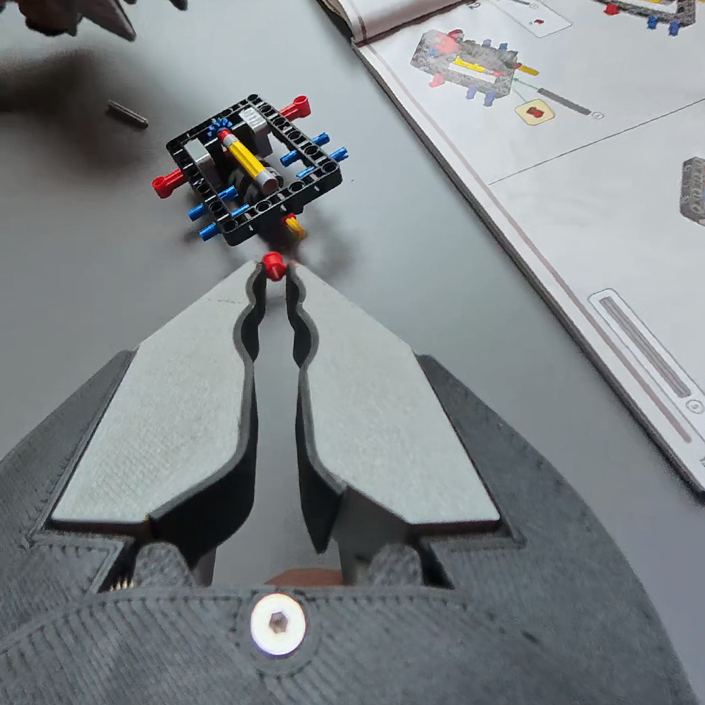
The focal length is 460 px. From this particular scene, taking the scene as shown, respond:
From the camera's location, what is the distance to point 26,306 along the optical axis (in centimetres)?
21.0

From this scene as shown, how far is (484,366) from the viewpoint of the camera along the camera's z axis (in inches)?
7.32

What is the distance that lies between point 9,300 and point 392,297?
197 mm

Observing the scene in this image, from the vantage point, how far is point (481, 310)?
195mm

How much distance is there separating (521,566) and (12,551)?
0.067 meters

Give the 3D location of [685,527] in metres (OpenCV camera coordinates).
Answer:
(0.097, 0.050, 0.163)

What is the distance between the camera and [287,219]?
0.638 ft

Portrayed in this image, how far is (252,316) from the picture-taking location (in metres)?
0.106

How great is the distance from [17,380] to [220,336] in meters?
0.163

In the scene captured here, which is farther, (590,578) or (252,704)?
(590,578)

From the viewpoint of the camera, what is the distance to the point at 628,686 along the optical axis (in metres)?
0.058

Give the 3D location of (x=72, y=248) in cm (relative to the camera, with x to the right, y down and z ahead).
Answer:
(-15.4, -5.8, 22.3)

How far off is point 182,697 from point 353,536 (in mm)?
34

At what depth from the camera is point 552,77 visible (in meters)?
0.234

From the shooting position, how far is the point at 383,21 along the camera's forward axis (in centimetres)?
25.4
